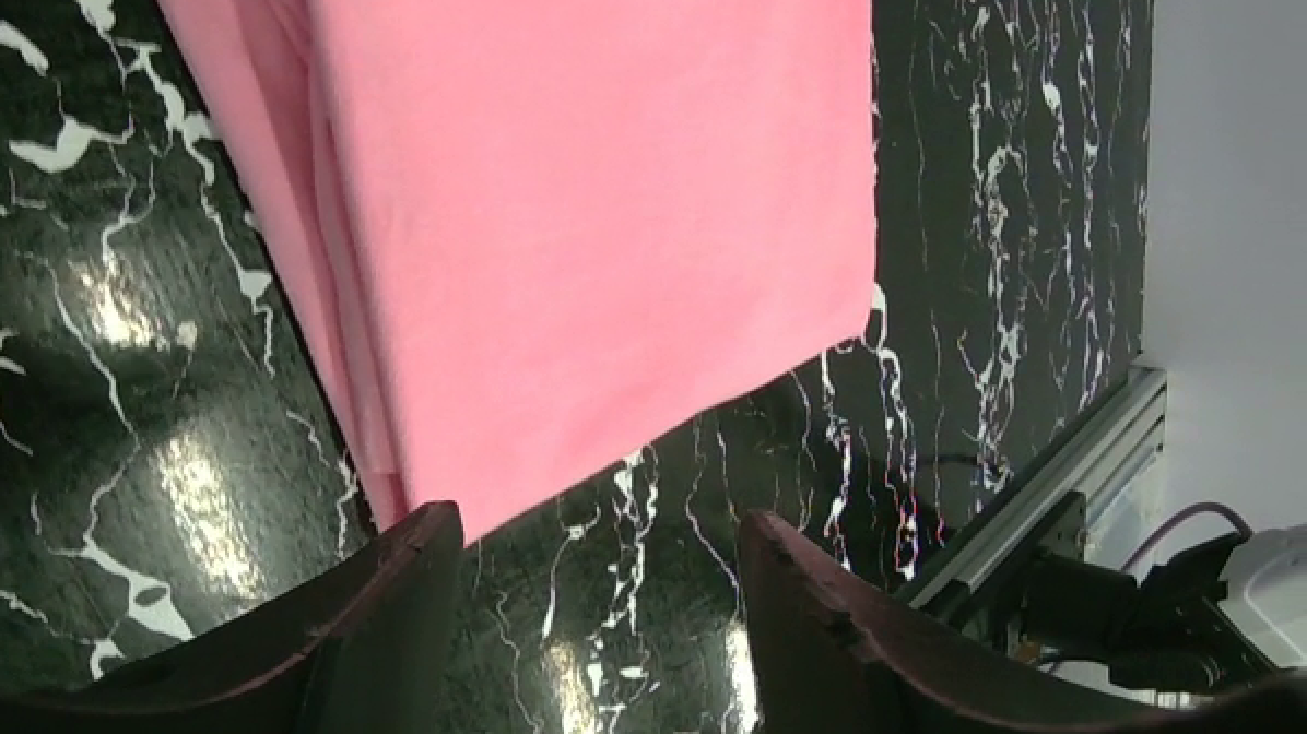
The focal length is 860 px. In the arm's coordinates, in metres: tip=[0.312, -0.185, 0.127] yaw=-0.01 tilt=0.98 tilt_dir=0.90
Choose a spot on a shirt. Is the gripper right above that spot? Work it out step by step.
Shirt: pixel (584, 169)
Going straight down, the gripper lands at: (315, 435)
Error right in the picture ≈ 0.078 m
Error up in the picture ≈ 0.077 m
Picture right, in the arm's axes = (cos(yaw), sin(yaw)) = (cos(-0.01), sin(-0.01)) = (1.000, -0.010)
Picture up, in the arm's axes = (-sin(yaw), cos(yaw)) = (0.010, 1.000)
Move = error right · picture right + error up · picture up = 0.078 · (1.000, -0.010) + 0.077 · (0.010, 1.000) = (0.079, 0.076) m
Goal = tip + move = (0.312, -0.185) + (0.079, 0.076) = (0.391, -0.109) m
Length of the move = √(0.079² + 0.076²) = 0.110 m
Lined up (within 0.02 m)? 0.110 ≥ 0.02, so no
